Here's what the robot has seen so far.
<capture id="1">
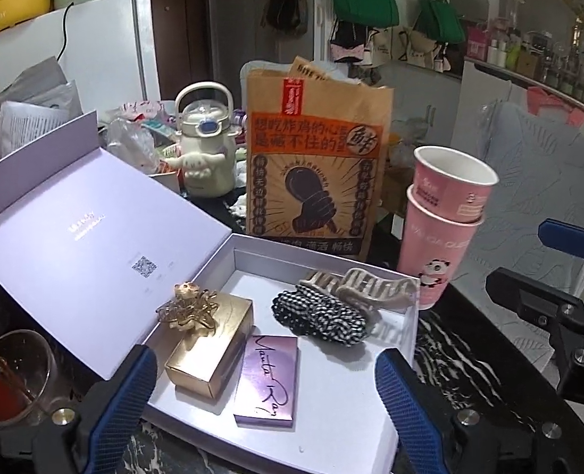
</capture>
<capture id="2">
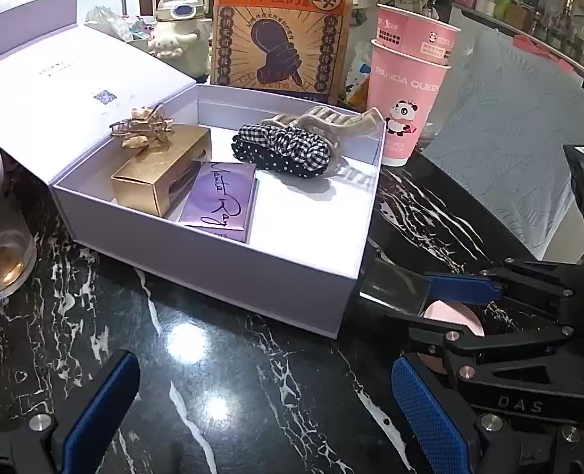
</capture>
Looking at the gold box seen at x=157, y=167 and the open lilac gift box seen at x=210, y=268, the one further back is the gold box.
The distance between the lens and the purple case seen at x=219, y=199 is 25.4 centimeters.
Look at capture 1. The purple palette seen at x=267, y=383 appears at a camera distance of 26.5 centimeters.
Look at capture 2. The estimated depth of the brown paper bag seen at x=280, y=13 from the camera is 29.9 centimeters.
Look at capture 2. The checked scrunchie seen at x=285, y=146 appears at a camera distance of 28.0 centimeters.
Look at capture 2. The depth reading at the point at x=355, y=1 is 163.0 centimeters.
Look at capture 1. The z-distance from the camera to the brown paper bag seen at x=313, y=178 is 35.1 centimeters.
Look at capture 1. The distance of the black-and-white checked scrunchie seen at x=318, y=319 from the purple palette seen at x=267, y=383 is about 7.6 centimeters.
